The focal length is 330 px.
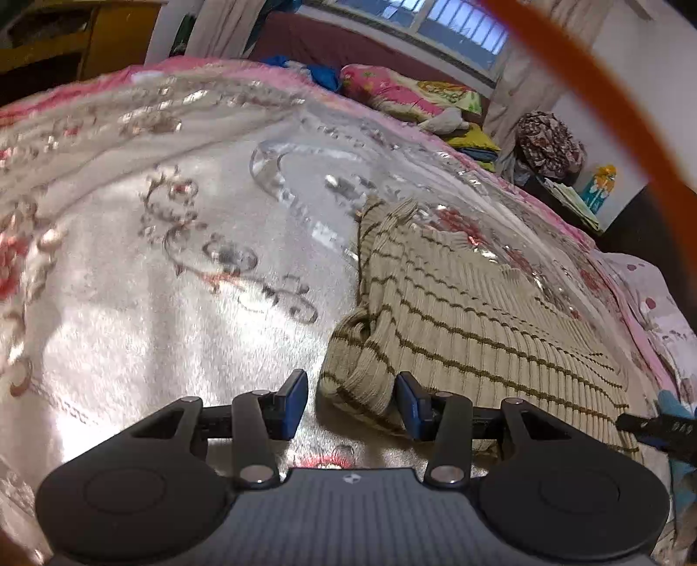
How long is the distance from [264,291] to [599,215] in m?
2.076

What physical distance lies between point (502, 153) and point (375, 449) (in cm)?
219.4

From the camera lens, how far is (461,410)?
0.300 ft

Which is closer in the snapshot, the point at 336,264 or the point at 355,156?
the point at 336,264

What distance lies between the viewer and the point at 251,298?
0.187 metres

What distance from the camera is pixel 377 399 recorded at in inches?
5.82

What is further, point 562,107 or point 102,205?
point 562,107

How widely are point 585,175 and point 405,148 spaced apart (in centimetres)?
176.1

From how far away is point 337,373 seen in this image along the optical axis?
0.539 ft

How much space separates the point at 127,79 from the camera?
440mm

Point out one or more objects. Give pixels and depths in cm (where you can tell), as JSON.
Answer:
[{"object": "silvery floral bedspread", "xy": [174, 283], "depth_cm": 17.3}, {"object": "orange strap", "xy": [610, 87]}]

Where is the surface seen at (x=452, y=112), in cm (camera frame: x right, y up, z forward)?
(53.9, 102.2, 147.2)

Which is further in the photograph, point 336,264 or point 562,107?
point 562,107

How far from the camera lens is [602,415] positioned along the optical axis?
0.215 meters

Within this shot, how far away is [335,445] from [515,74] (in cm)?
231.5

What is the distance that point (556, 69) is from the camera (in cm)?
145.0

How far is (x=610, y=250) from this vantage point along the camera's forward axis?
4.005ft

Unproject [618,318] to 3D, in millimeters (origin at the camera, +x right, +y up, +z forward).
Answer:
(760, -43, 695)
